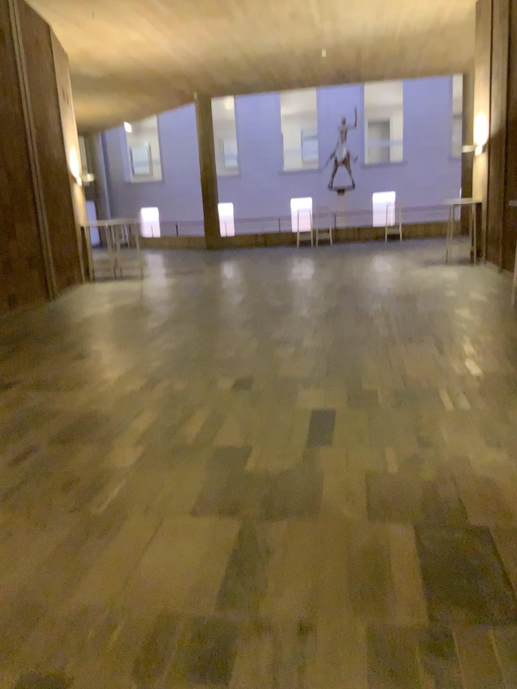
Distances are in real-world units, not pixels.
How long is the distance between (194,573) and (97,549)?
0.46 meters

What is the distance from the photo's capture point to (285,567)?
212cm

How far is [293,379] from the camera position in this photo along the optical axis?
437 cm

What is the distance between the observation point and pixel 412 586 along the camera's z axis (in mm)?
1978

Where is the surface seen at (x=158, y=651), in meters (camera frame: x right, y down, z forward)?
(-0.30, 0.97, 1.76)

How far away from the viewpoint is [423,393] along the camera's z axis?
12.8 ft

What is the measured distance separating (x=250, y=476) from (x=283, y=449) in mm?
348

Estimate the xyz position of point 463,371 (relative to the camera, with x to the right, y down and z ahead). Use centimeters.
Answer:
(154, 26, 429)

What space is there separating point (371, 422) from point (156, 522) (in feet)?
4.94

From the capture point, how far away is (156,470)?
2986mm

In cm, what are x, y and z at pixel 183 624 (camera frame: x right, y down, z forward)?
(-24, 93, 186)

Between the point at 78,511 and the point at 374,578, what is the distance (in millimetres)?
1371

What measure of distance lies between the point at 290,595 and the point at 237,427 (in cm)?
158

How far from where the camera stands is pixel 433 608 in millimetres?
1869

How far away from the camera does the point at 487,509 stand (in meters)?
2.45

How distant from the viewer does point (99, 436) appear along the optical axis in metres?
3.50

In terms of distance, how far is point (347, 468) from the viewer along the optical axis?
2883mm

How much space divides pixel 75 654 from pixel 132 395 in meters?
2.52
